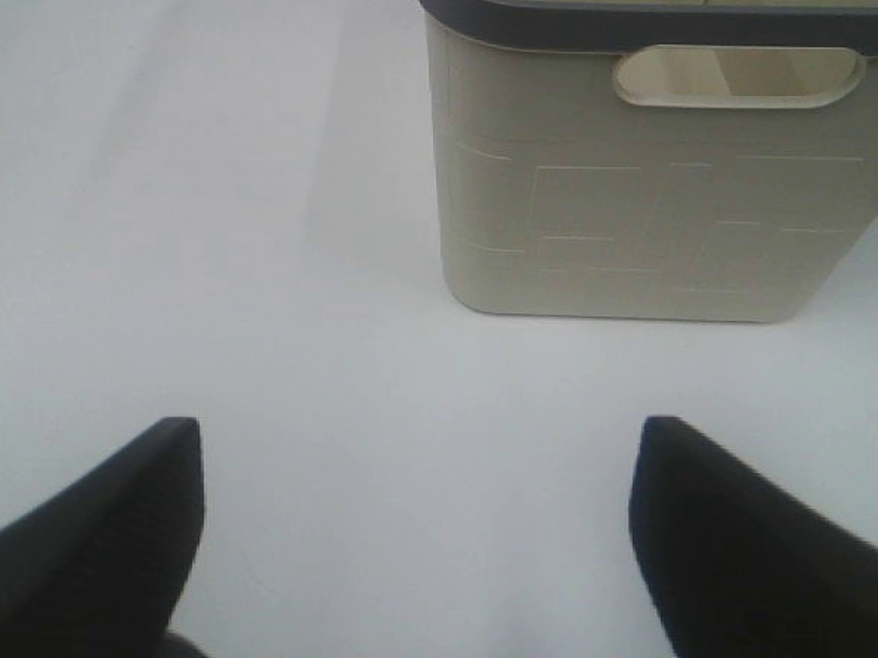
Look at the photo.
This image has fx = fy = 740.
(1) I need to line up with the beige basket located at (611, 215). How far sideways?
A. 9.8 cm to the left
B. 9.8 cm to the right
Solution: B.
(2) gripper pushed 50 cm where it points... still short of the beige basket located at (611, 215)?
A. Yes
B. No
Solution: B.
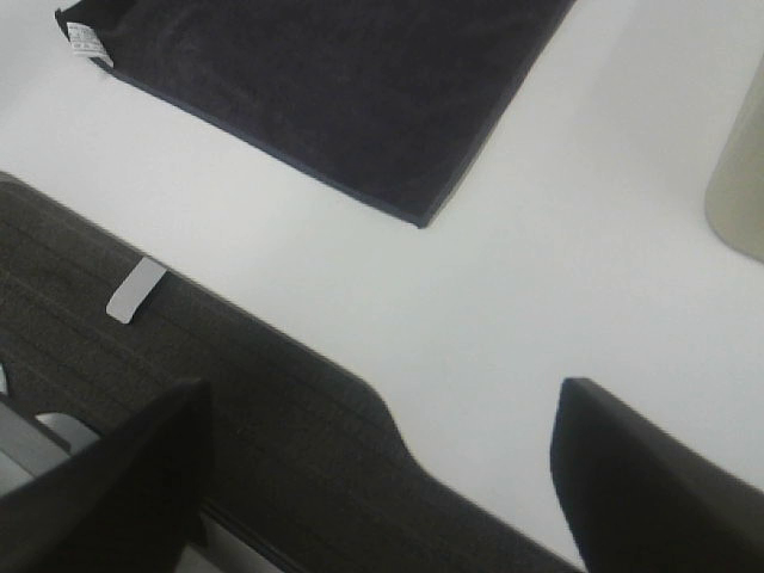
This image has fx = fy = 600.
(3) I need to line up with the towel located at (324, 84). How far sideways?
A. 3.5 cm to the left
B. 3.5 cm to the right
Solution: A.
(4) gripper pushed 10 cm where it points... still short of the beige bin located at (740, 179)?
A. Yes
B. No
Solution: A.
